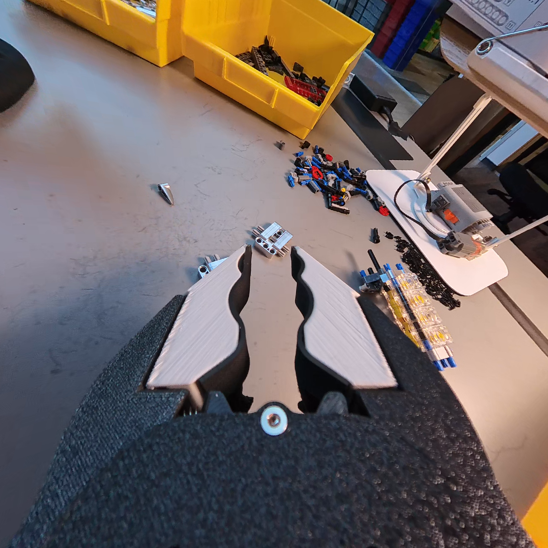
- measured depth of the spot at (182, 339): 0.076 m.
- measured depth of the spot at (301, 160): 0.324 m.
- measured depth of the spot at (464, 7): 0.220 m.
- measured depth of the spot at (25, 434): 0.115 m.
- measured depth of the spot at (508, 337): 0.273 m.
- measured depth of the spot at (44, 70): 0.248 m.
